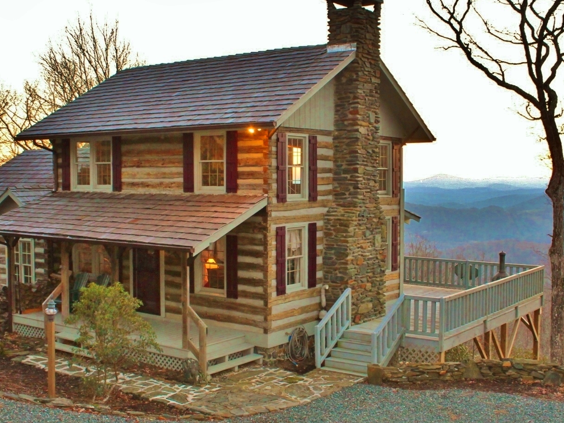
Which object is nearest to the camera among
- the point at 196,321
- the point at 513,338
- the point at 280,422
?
the point at 280,422

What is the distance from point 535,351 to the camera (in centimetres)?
2015

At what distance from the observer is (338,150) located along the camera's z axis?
51.4ft

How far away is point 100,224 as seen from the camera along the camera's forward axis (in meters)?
14.9

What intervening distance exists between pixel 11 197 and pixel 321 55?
400 inches

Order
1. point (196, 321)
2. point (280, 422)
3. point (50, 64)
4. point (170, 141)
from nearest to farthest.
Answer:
point (280, 422), point (196, 321), point (170, 141), point (50, 64)

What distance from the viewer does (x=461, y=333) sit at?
596 inches

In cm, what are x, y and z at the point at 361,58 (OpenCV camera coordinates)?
(194, -375, 1539)

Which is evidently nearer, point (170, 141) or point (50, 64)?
point (170, 141)

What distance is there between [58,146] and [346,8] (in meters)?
9.04

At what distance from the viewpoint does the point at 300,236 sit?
15.1 m

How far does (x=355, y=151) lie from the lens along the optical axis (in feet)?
50.6

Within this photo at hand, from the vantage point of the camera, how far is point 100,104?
18.2 metres

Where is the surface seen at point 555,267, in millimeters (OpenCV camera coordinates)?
(8419, 1715, 19169)

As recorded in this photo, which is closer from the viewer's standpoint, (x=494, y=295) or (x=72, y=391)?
(x=72, y=391)

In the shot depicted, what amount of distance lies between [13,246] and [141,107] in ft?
16.1

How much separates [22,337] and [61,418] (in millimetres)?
7950

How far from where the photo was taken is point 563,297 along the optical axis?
19.3m

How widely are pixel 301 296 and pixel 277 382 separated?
2.58 meters

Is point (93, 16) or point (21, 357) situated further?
point (93, 16)

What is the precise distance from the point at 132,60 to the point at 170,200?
954 inches

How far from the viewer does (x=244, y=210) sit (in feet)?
43.7

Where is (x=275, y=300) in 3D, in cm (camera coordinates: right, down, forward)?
(-13, 200, 1416)
